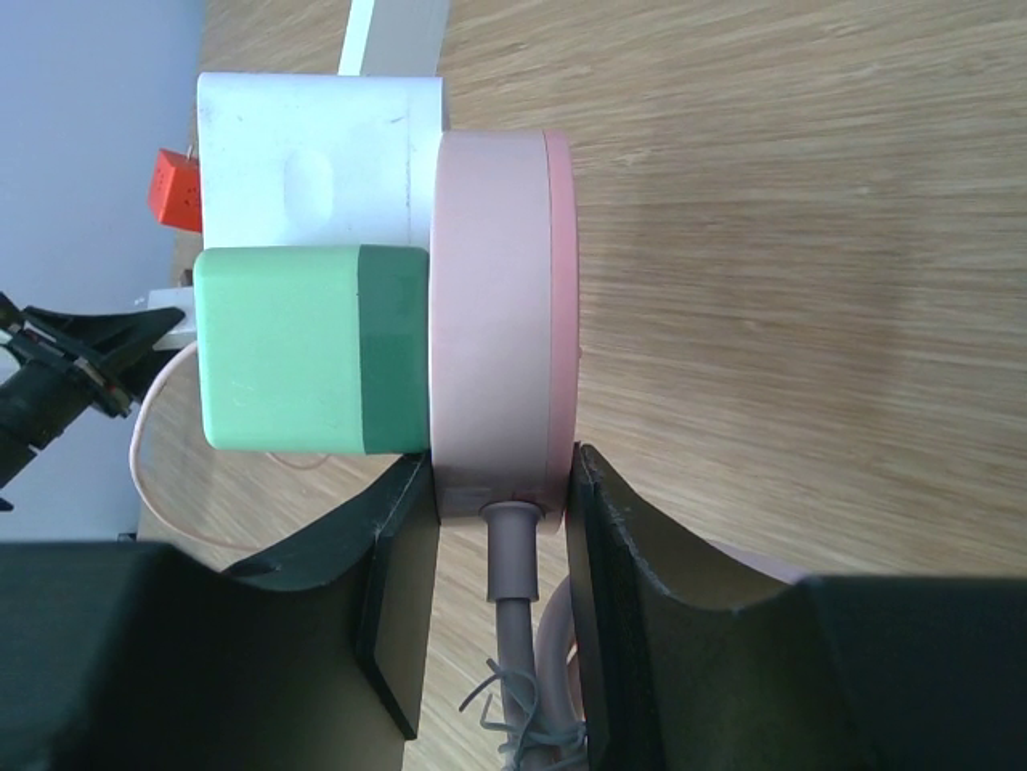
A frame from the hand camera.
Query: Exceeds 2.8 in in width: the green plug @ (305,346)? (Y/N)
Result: N
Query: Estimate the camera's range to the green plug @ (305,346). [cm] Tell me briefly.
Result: The depth of the green plug @ (305,346) is 11.9 cm.
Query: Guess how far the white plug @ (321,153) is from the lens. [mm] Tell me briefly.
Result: The depth of the white plug @ (321,153) is 142 mm.
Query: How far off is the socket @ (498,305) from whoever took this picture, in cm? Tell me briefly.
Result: In this image, the depth of the socket @ (498,305) is roughly 11.6 cm.
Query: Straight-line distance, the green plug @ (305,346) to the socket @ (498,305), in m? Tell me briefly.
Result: The socket @ (498,305) lies at a distance from the green plug @ (305,346) of about 0.038 m.
